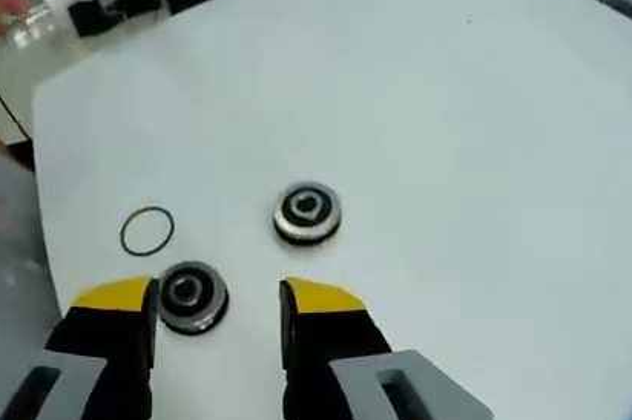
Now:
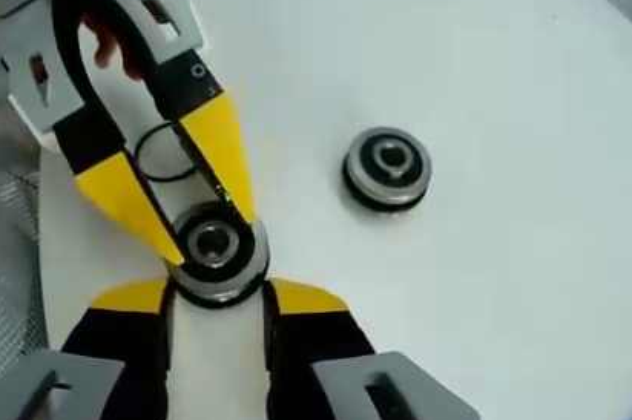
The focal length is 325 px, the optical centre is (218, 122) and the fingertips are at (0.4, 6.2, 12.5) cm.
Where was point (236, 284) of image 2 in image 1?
[205, 315]
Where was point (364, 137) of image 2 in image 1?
[285, 194]
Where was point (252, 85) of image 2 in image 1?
[199, 163]
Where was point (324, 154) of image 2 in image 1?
[259, 210]
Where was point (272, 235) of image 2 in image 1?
[226, 277]
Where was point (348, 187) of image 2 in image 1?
[278, 232]
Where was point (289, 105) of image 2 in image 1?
[228, 176]
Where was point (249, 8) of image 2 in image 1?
[190, 96]
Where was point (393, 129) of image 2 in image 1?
[308, 182]
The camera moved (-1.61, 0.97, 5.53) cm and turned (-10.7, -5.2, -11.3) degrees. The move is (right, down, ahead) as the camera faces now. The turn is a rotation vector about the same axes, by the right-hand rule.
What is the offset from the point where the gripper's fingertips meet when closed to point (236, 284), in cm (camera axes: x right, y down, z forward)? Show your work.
Match in image 1: (205, 315)
Lens distortion: too large to triangulate
Depth ~ 10.6 cm
Right of the camera ~ 0.6 cm
Down from the camera ~ 5.8 cm
Offset = (right, down, depth) - fingertips = (0.6, 5.8, 10.6) - (0.4, 6.2, 12.5) = (0.2, -0.4, -1.9) cm
Between the fingers? yes
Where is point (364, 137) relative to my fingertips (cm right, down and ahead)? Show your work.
Match in image 1: (285, 194)
Lens distortion: too large to triangulate
Depth ~ 14.2 cm
Right of the camera ~ 6.9 cm
Down from the camera ~ 0.7 cm
Offset = (right, down, depth) - fingertips = (6.9, 0.7, 14.2) - (0.4, 6.2, 12.5) = (6.5, -5.5, 1.7) cm
Between the fingers? no
